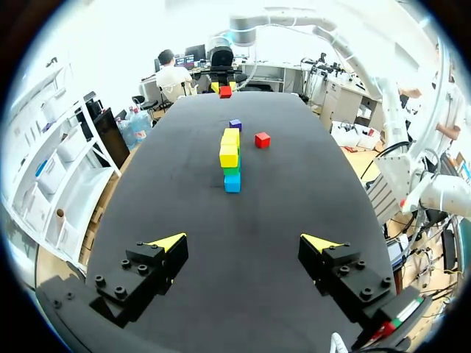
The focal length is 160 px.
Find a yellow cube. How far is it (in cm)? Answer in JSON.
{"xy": [228, 152], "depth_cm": 27.6}
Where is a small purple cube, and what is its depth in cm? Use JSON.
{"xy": [234, 123], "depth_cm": 46.2}
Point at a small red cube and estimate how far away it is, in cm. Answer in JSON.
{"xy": [262, 139], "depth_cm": 40.7}
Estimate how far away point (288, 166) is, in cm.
38.0
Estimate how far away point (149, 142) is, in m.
0.465
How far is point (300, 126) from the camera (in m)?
0.515
